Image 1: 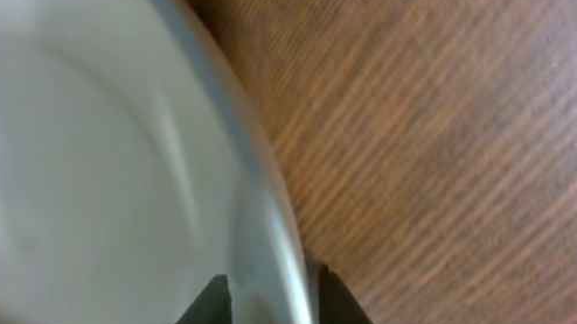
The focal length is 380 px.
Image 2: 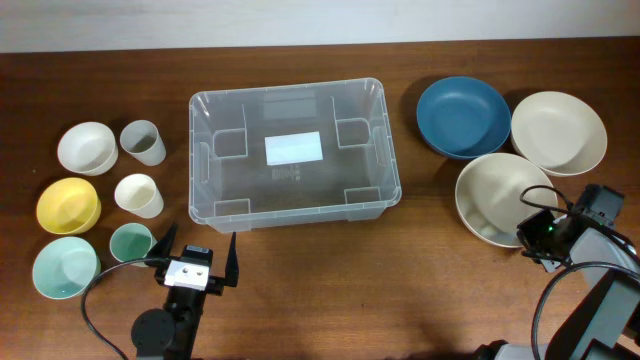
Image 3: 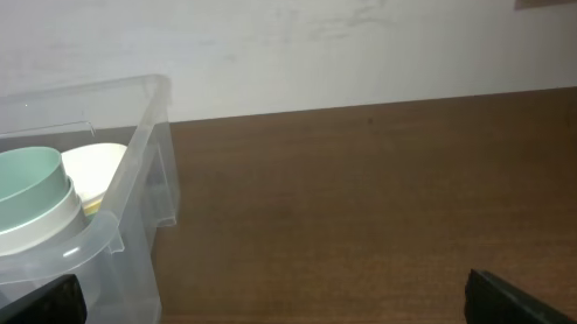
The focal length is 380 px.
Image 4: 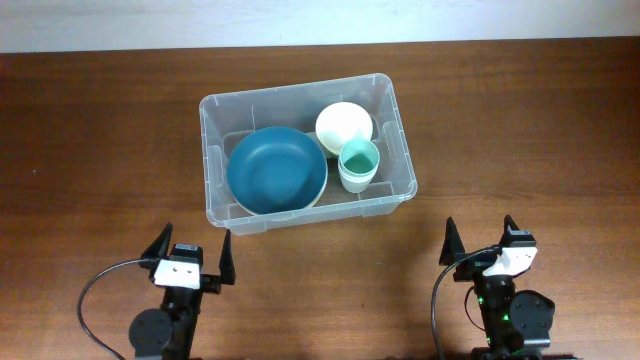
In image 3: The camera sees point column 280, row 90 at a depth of 60.2 cm.
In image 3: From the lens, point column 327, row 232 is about 36.4 cm away.
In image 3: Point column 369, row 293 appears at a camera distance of 30.1 cm.
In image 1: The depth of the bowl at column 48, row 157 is 10.3 cm.
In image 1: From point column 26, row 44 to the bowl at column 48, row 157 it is 3.1 cm.
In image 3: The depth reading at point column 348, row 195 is 41.1 cm.
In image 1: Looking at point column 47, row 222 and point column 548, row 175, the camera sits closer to point column 548, row 175.
